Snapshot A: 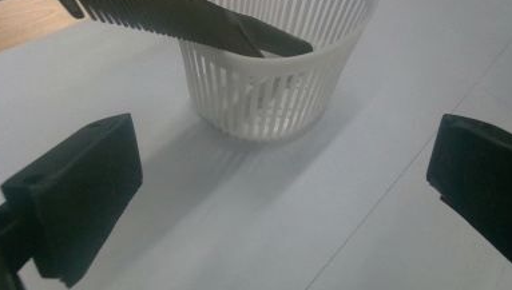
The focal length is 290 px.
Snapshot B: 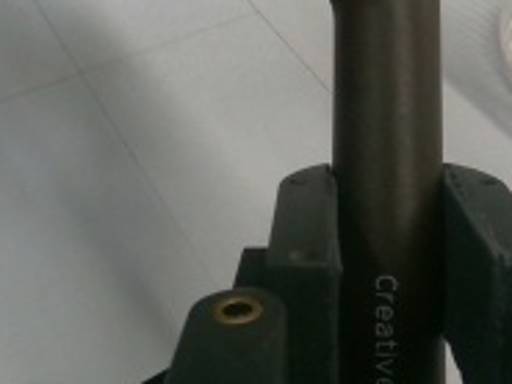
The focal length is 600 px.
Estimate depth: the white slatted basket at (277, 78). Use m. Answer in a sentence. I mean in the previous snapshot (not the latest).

I'd say 0.16 m.

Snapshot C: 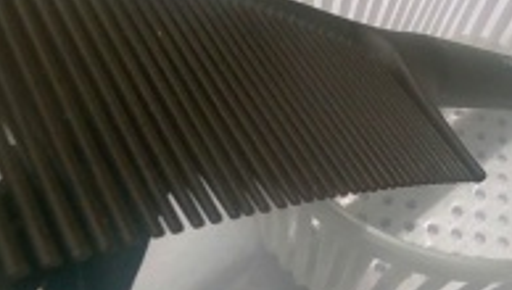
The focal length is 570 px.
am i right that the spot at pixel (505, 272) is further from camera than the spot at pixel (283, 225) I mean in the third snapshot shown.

no

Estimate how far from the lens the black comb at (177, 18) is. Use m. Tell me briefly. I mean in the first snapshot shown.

Roughly 0.13 m.

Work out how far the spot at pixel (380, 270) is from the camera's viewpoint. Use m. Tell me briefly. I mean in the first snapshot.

0.19 m.

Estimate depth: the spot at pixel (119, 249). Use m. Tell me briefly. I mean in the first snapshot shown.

Roughly 0.18 m.

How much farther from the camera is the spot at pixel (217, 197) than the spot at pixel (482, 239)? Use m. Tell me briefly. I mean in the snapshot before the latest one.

Close to 0.17 m.

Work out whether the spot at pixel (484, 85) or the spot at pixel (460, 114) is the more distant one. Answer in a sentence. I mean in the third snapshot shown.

The spot at pixel (460, 114) sits farther back.

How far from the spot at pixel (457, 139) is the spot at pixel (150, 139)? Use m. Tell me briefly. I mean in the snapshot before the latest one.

approx 0.13 m

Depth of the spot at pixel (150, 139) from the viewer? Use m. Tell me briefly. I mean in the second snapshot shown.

Somewhere near 0.26 m.

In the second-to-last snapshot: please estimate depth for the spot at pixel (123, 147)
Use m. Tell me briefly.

Roughly 0.26 m from the viewpoint.

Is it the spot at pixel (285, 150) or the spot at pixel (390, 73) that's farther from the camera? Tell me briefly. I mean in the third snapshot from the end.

The spot at pixel (390, 73), I'd say.

